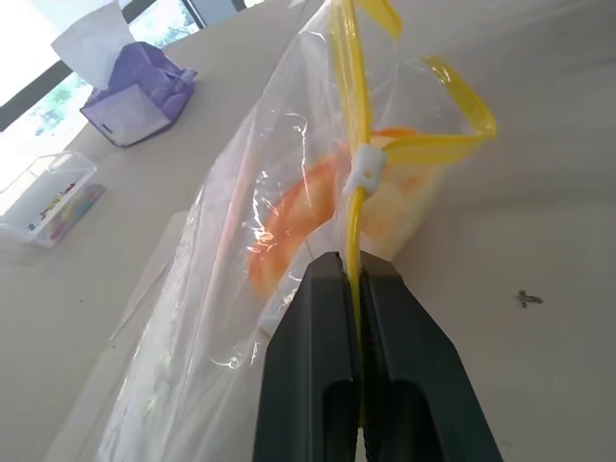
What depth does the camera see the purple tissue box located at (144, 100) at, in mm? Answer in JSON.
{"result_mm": 414}

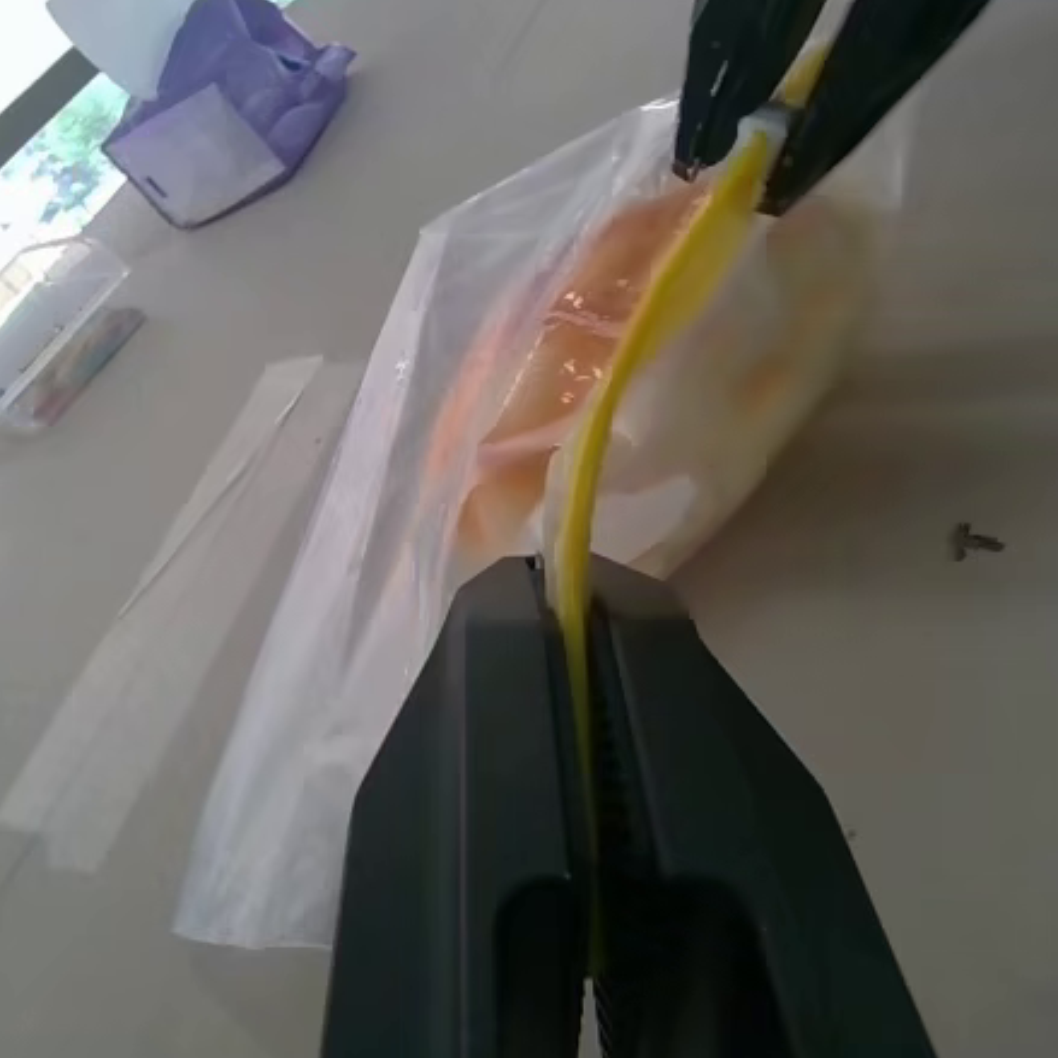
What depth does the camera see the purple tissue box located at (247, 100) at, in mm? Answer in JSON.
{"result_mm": 459}

